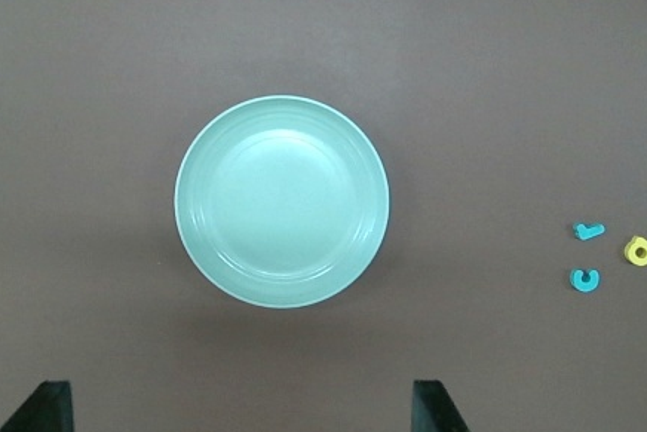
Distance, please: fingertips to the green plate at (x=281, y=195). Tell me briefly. Around 38.7 cm to the green plate.
